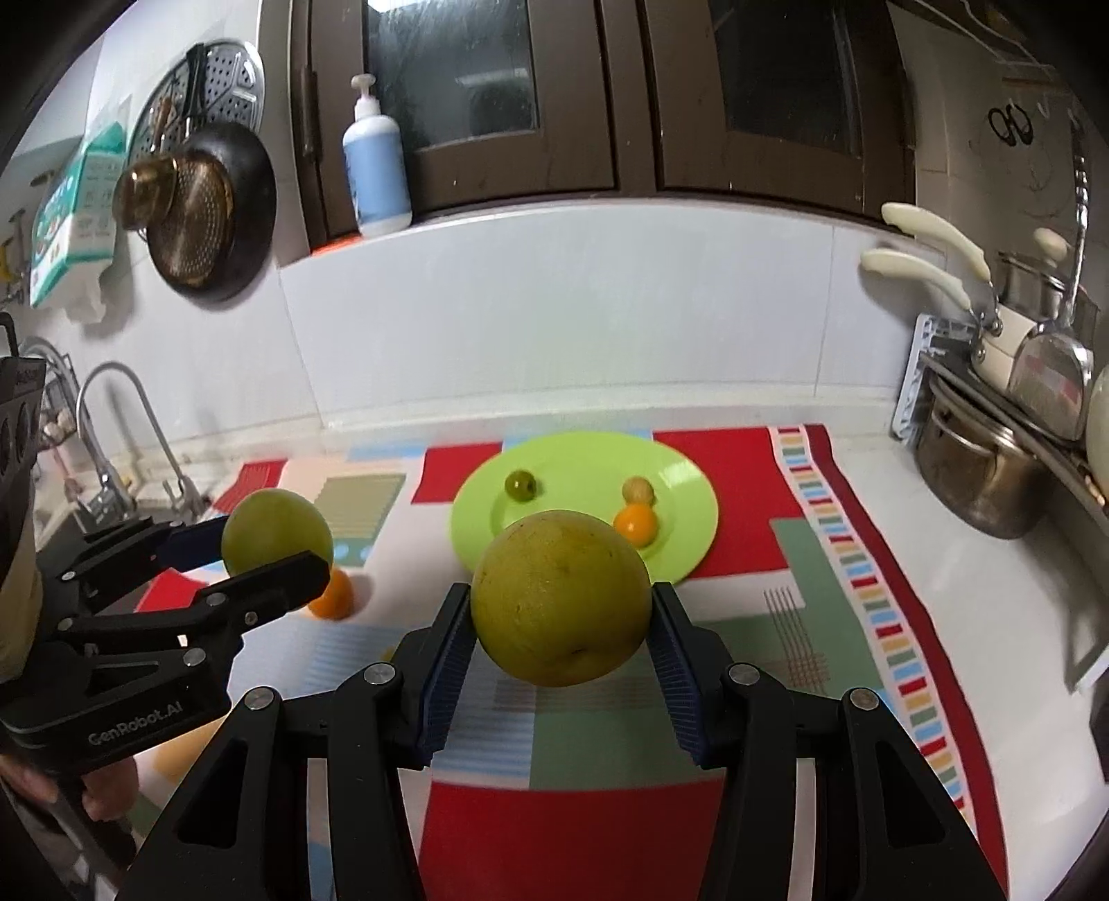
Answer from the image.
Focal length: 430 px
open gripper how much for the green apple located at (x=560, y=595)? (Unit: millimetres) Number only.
46
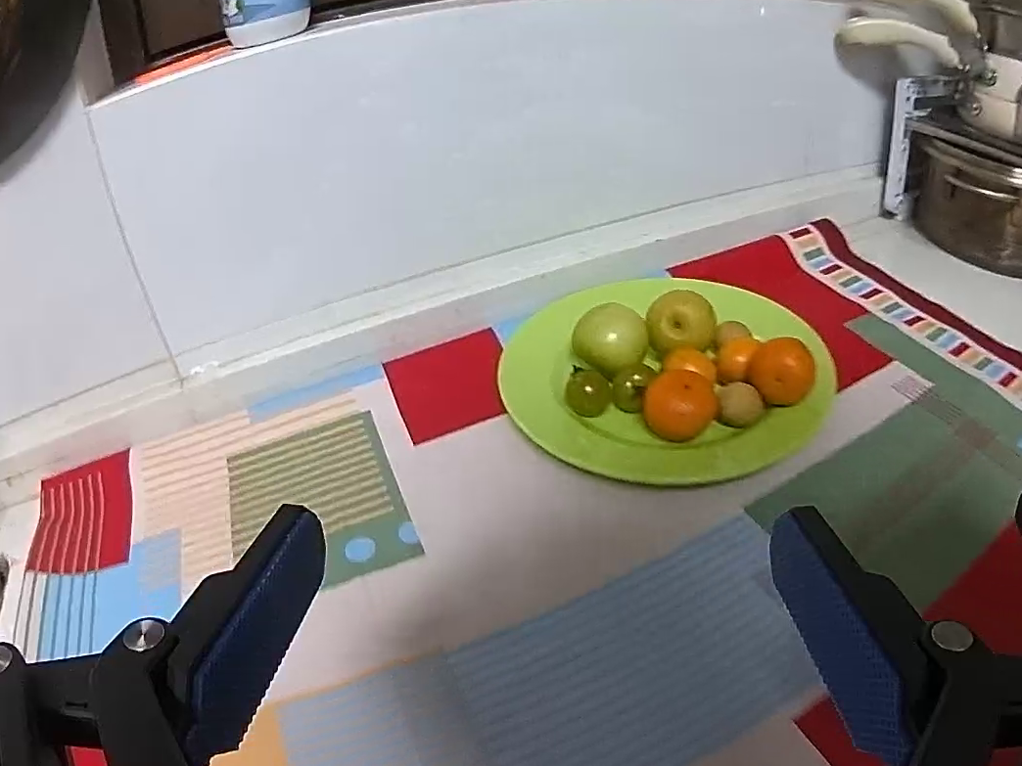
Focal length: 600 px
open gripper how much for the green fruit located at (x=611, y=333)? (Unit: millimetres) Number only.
46
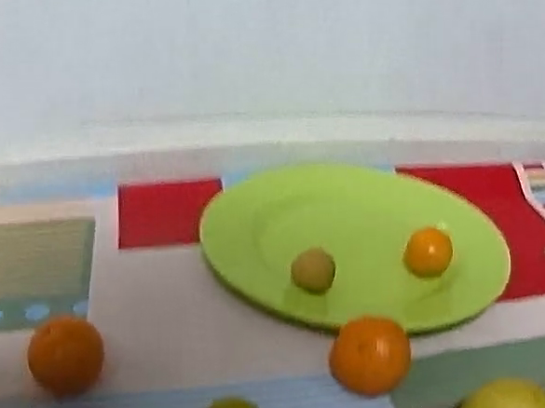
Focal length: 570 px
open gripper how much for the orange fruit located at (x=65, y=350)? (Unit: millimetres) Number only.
40
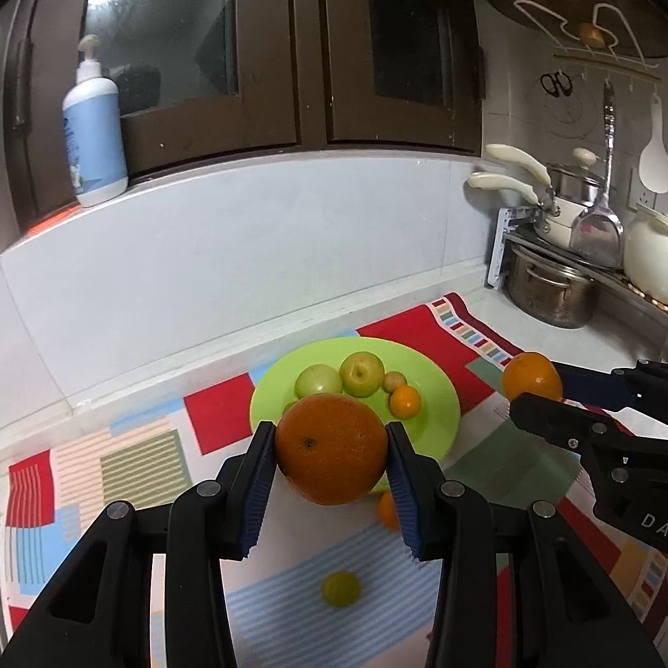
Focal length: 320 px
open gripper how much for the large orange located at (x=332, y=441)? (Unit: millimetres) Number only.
38
